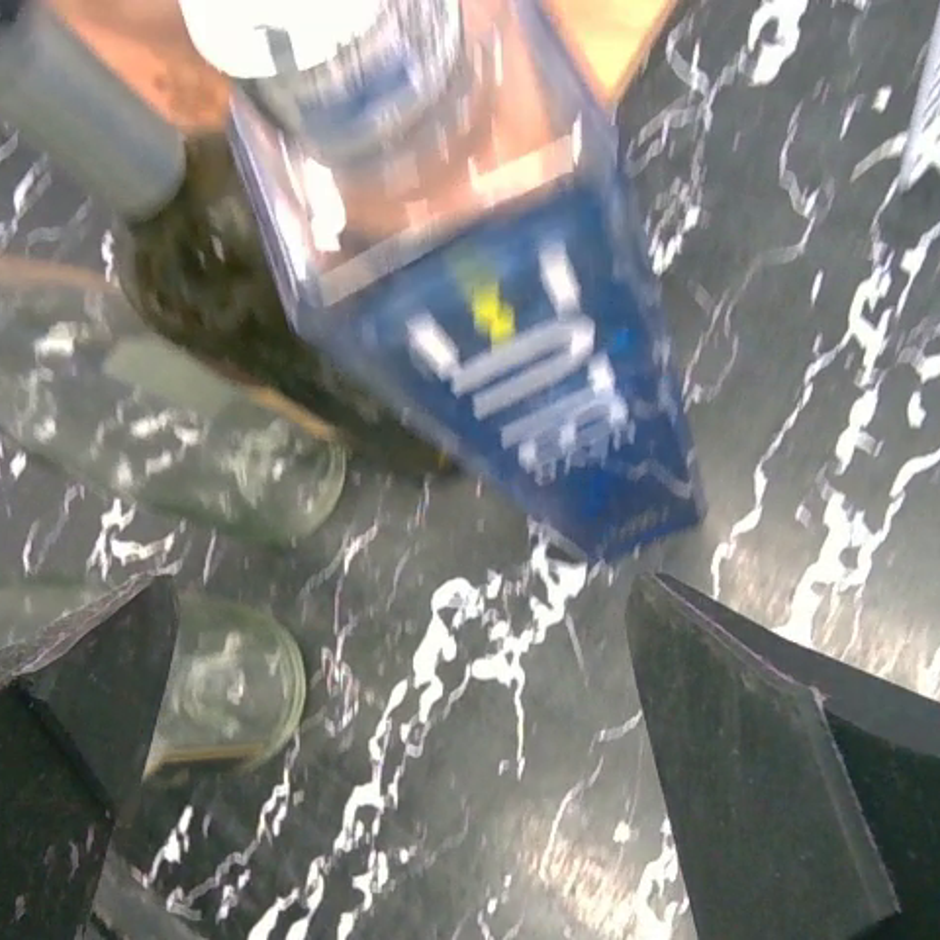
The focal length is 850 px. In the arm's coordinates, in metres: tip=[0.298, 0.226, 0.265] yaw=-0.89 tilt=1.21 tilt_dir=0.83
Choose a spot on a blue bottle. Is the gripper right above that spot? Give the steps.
Blue bottle: pixel (423, 132)
Spot straight below the gripper: (607, 679)
Gap right in the picture ~ 0.021 m, ignoring height (the point only appears left of the landing spot because of the viewpoint)
Gap up in the picture ~ 0.056 m
Picture right, in the arm's axes = (cos(yaw), sin(yaw)) = (cos(-0.89), sin(-0.89)) = (0.629, -0.777)
Picture up, in the arm's axes = (-sin(yaw), cos(yaw)) = (0.777, 0.629)
Move = gap right * picture right + gap up * picture up = 0.021 * (0.629, -0.777) + 0.056 * (0.777, 0.629) = (0.057, 0.019) m
Goal = tip + move = (0.298, 0.226) + (0.057, 0.019) = (0.355, 0.245) m
Distance to move = sqrt(0.057**2 + 0.019**2) = 0.060 m
Lined up (within 0.02 m)? 0.060 >= 0.02, so no
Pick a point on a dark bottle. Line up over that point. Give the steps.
Dark bottle: pixel (2, 53)
Spot straight below the gripper: (607, 679)
Gap right in the picture ~ -0.074 m
Gap up in the picture ~ 0.112 m
Picture right, in the arm's axes = (cos(yaw), sin(yaw)) = (cos(-0.89), sin(-0.89)) = (0.629, -0.777)
Picture up, in the arm's axes = (-sin(yaw), cos(yaw)) = (0.777, 0.629)
Move = gap right * picture right + gap up * picture up = -0.074 * (0.629, -0.777) + 0.112 * (0.777, 0.629) = (0.040, 0.128) m
Goal = tip + move = (0.298, 0.226) + (0.040, 0.128) = (0.338, 0.354) m
Distance to move = sqrt(0.040**2 + 0.128**2) = 0.134 m
Lined up to begin with (within 0.02 m)? 0.134 >= 0.02, so no
